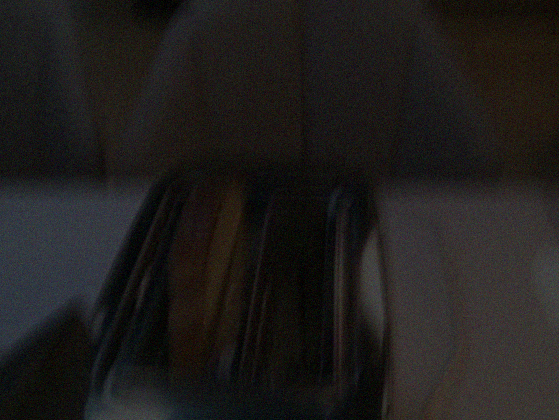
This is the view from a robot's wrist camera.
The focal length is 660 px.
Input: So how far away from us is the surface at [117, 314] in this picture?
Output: 33.9 cm.
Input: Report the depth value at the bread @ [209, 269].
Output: 31.5 cm.
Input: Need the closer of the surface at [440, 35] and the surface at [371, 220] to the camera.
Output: The surface at [371, 220].
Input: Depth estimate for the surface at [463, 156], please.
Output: 83.0 cm.
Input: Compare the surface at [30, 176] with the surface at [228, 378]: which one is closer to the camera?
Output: The surface at [228, 378].
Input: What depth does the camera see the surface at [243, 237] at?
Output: 38.9 cm.
